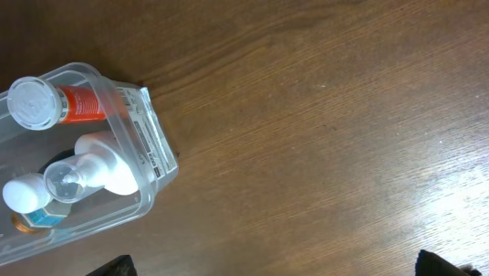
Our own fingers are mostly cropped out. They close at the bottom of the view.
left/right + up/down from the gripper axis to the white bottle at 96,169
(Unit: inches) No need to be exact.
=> Left by 5 inches, then down by 1 inch.
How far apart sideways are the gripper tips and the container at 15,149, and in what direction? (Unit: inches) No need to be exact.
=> Left by 12 inches.
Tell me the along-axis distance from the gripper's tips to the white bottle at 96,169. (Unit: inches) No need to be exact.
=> 5 inches.
